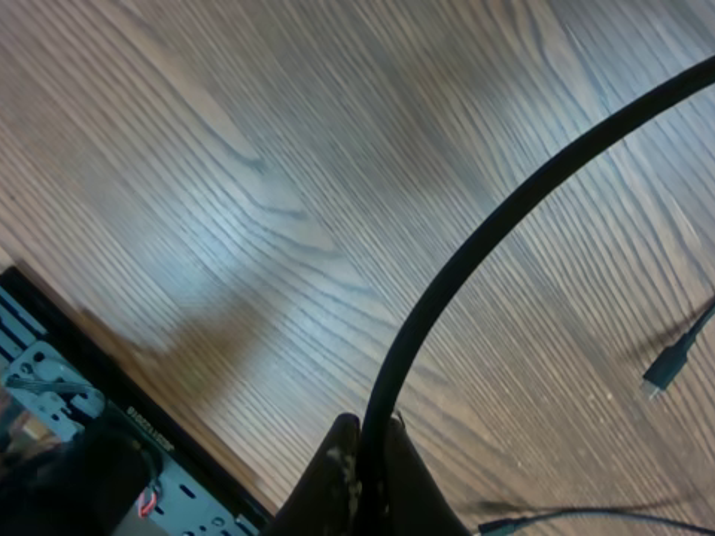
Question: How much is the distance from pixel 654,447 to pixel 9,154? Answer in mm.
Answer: 454 millimeters

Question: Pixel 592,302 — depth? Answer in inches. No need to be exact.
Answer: 11 inches

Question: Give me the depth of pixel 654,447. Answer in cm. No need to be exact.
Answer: 30 centimeters

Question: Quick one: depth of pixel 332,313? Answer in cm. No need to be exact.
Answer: 31 centimeters

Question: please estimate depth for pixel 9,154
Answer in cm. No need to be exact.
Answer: 31 centimeters

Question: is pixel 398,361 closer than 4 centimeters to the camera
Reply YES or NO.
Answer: NO

